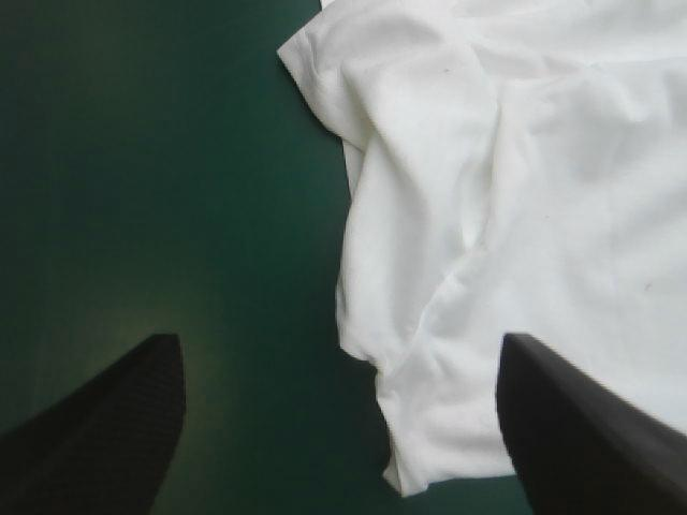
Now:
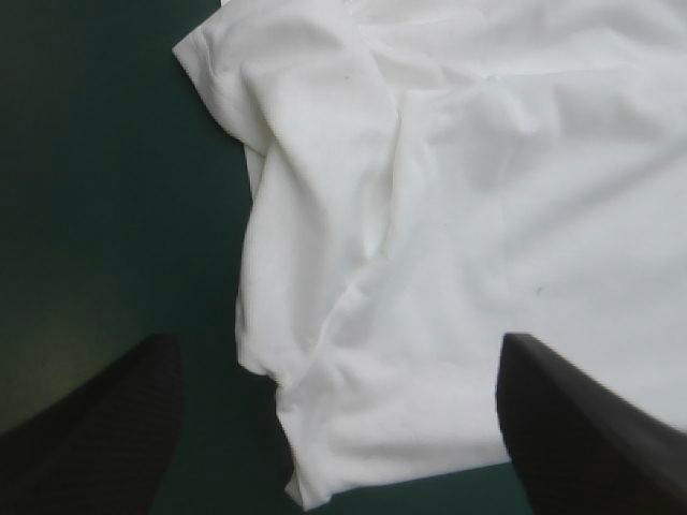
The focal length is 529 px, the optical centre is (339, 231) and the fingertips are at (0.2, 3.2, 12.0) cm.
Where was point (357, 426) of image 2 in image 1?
[455, 417]
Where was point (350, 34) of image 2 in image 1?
[450, 28]
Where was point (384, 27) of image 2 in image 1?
[484, 19]
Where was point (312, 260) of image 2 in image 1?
[412, 250]
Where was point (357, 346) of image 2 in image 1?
[456, 336]
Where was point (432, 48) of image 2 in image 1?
[533, 38]
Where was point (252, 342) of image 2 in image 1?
[354, 328]
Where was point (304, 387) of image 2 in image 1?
[403, 375]
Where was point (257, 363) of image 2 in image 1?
[358, 348]
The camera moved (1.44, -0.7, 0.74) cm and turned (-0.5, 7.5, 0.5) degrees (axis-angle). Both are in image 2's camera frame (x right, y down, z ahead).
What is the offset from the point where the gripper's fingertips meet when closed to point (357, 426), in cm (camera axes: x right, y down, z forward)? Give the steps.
In image 1: (455, 417)
Lens distortion: small
Corrected for the turn = (455, 417) rotated by (0.5, -7.5, -0.5) degrees = (385, 408)
Shift in x = 385 − 357 = 28 px
Pixels from centre = 385 − 339 = 46 px
Depth = (focal length × move right − pixels from centre × move ahead) / shift = (529 × 1.44 − 46 × 0.74) / 28 = (761.76 − 34.04) / 28 = 727.72 / 28 = 26.0 cm
Right of the camera = (x − centre x) × depth / focal length = (357 − 339) × 26.0 / 529 = 0.9 cm
Down from the camera = (y − centre y) × depth / focal length = (426 − 231) × 26.0 / 529 = 9.6 cm
Offset = (right, down, depth) − fingertips = (0.9, 9.6, 26.0) − (0.2, 3.2, 12.0) = (0.7, 6.4, 14.0) cm
Would the fingertips close on that exact spot? no
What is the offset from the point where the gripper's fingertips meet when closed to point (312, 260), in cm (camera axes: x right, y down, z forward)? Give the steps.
In image 1: (412, 250)
Lens distortion: small
Corrected for the turn = (412, 250) rotated by (0.5, -7.5, -0.5) degrees = (342, 245)
Shift in x = 342 − 312 = 30 px
Pixels from centre = 342 − 339 = 3 px
Depth = (focal length × move right − pixels from centre × move ahead) / shift = (529 × 1.44 − 3 × 0.74) / 30 = (761.76 − 2.22) / 30 = 759.54 / 30 = 25.3 cm
Right of the camera = (x − centre x) × depth / focal length = (312 − 339) × 25.3 / 529 = -1.3 cm
Down from the camera = (y − centre y) × depth / focal length = (260 − 231) × 25.3 / 529 = 1.4 cm
Offset = (right, down, depth) − fingertips = (-1.3, 1.4, 25.3) − (0.2, 3.2, 12.0) = (-1.5, -1.8, 13.3) cm
Would the fingertips close on that exact spot? no
